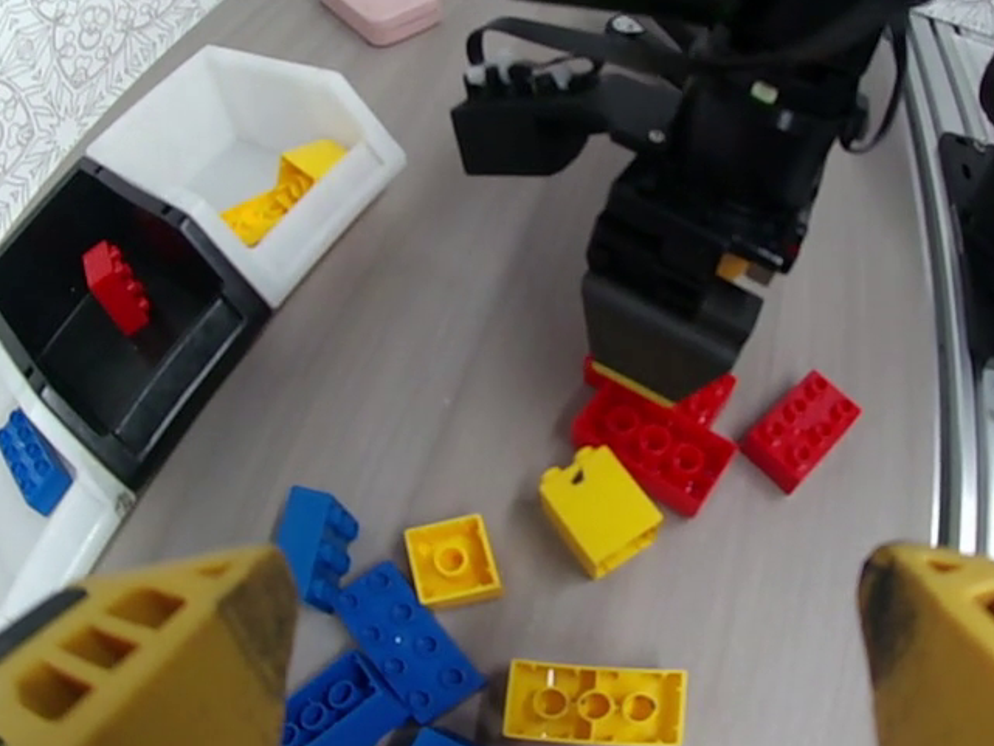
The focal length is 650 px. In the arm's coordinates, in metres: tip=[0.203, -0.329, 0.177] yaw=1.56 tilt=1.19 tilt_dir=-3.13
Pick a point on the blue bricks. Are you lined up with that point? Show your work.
Blue bricks: at (379, 638)
Where the gripper would land if lowered straight down: (586, 677)
Error right in the image ≈ -0.078 m
Error up in the image ≈ 0.012 m
Image right, in the arm's axes = (cos(yaw), sin(yaw)) = (cos(1.56), sin(1.56)) = (0.011, 1.000)
Image up, in the arm's axes = (-sin(yaw), cos(yaw)) = (-1.000, 0.011)
Move = error right × image right + error up × image up = -0.078 × (0.011, 1.000) + 0.012 × (-1.000, 0.011) = (-0.013, -0.078) m
Goal = tip + move = (0.203, -0.329) + (-0.013, -0.078) = (0.190, -0.407) m
Distance to move = √((-0.013)² + (-0.078)²) = 0.079 m
Lined up (within 0.02 m)? 0.079 ≥ 0.02, so no
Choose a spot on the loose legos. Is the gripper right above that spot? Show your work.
Loose legos: at (448, 560)
Where the gripper would land if lowered straight down: (586, 677)
Error right in the image ≈ -0.054 m
Error up in the image ≈ 0.048 m
Image right, in the arm's axes = (cos(yaw), sin(yaw)) = (cos(1.56), sin(1.56)) = (0.011, 1.000)
Image up, in the arm's axes = (-sin(yaw), cos(yaw)) = (-1.000, 0.011)
Move = error right × image right + error up × image up = -0.054 × (0.011, 1.000) + 0.048 × (-1.000, 0.011) = (-0.049, -0.053) m
Goal = tip + move = (0.203, -0.329) + (-0.049, -0.053) = (0.154, -0.382) m
Distance to move = √((-0.049)² + (-0.053)²) = 0.072 m
Lined up (within 0.02 m)? 0.072 ≥ 0.02, so no
